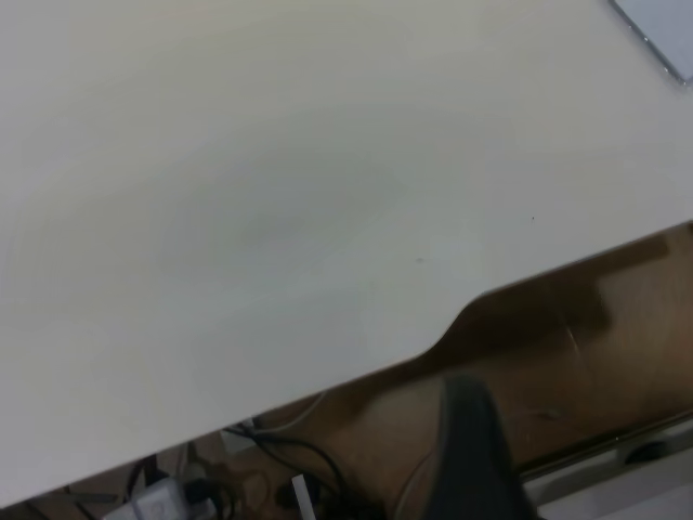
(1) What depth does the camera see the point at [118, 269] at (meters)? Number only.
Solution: 0.456
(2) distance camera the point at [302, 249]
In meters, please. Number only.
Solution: 0.457
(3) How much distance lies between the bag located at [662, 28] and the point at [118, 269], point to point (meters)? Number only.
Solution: 0.424
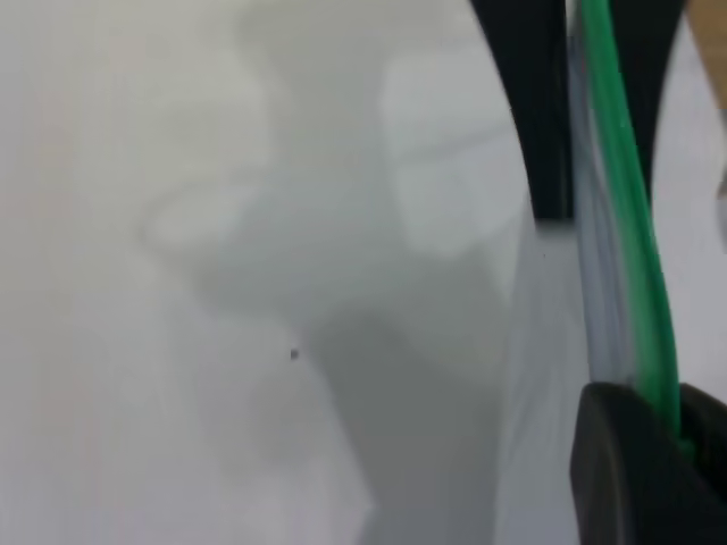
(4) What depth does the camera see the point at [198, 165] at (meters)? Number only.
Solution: 0.365
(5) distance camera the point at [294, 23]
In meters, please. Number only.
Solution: 0.412
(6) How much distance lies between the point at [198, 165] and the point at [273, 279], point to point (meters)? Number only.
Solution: 0.076
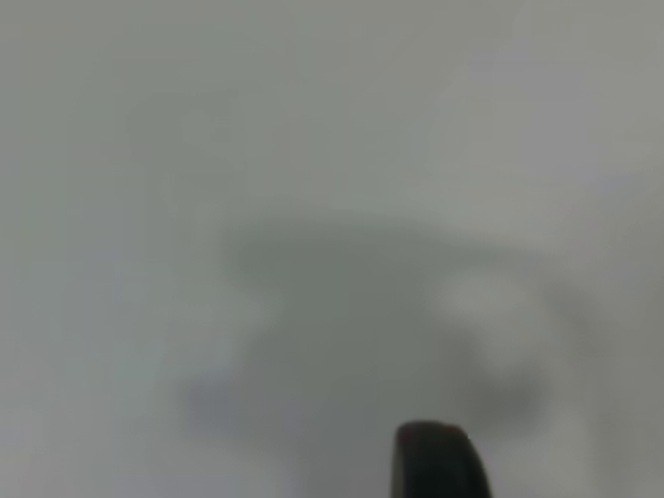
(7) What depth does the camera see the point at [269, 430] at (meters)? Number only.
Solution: 0.553
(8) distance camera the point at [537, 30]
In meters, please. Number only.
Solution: 0.542
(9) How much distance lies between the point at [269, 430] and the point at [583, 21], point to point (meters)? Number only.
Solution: 0.245
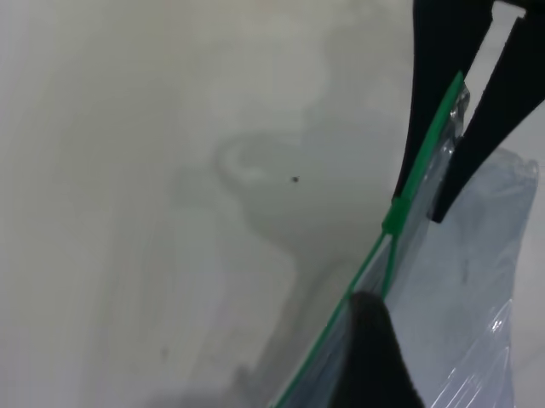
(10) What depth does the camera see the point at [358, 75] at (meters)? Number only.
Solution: 0.406
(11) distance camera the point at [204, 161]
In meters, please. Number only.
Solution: 0.365
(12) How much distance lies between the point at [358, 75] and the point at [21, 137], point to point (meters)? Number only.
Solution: 0.248
